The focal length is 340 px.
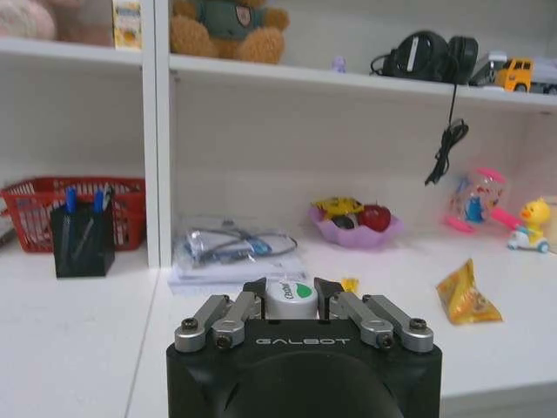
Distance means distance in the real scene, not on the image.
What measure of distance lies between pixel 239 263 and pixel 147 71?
34.0 centimetres

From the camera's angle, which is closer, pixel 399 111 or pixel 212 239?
pixel 212 239

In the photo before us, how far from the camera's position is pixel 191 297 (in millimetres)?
504

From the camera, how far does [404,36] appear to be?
2.692 feet

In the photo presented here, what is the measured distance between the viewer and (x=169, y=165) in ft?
1.81

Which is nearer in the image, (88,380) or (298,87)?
(88,380)

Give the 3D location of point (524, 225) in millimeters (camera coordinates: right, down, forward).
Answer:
(593, 34, 804)

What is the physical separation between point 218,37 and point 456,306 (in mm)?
619

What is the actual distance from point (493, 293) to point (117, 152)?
0.79 m

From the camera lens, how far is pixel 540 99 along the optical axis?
675 millimetres

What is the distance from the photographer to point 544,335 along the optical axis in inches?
18.72

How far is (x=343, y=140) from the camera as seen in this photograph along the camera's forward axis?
0.86 metres

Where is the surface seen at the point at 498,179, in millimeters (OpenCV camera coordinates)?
(589, -84, 893)

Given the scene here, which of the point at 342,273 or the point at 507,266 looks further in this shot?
the point at 507,266

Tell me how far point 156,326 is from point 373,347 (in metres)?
0.37

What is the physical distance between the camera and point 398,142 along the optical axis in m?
0.89

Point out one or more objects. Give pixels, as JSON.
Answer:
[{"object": "small white-capped bottle", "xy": [291, 298]}]

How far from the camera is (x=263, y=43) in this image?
0.56 metres
